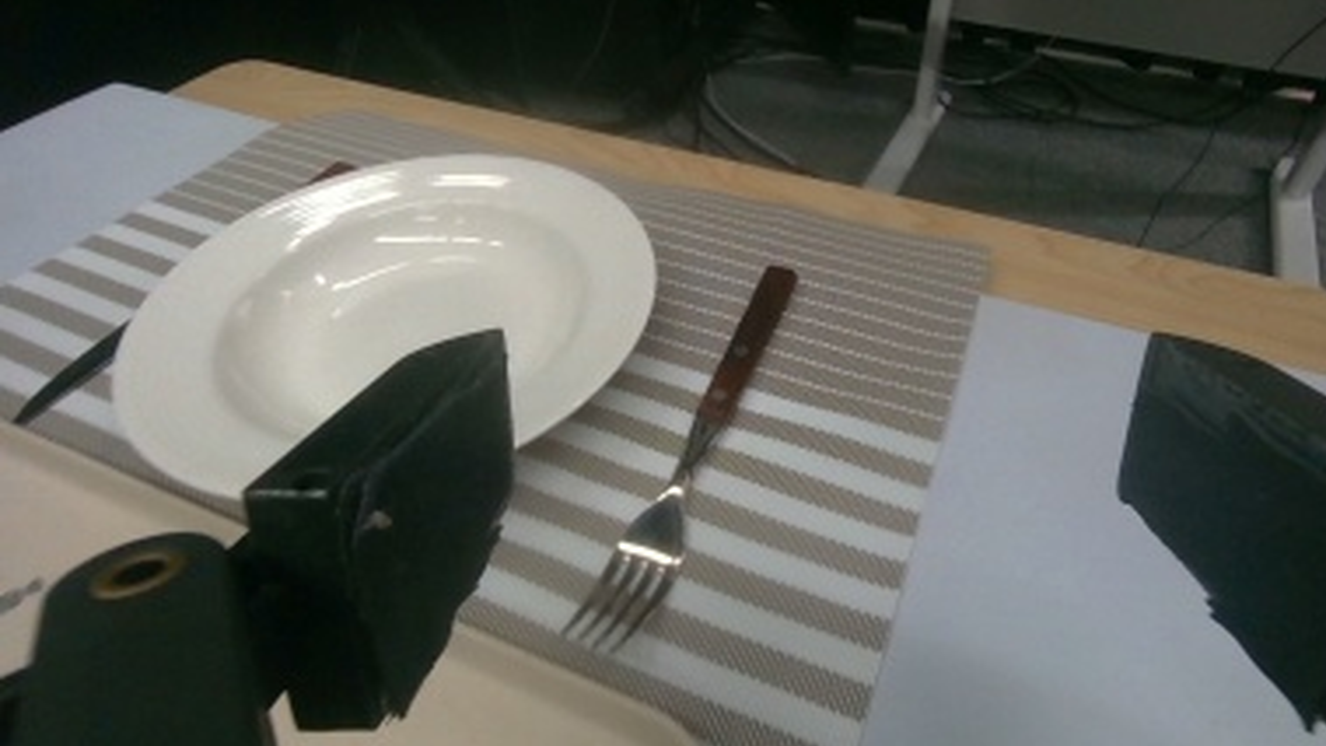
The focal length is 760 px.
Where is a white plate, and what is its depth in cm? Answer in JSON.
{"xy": [428, 250], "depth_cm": 37.6}
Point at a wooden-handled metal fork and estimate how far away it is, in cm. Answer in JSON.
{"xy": [642, 569], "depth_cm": 26.4}
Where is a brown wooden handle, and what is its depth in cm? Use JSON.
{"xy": [774, 288], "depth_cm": 36.0}
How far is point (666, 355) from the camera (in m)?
0.341
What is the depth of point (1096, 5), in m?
1.421
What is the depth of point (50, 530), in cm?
27.3
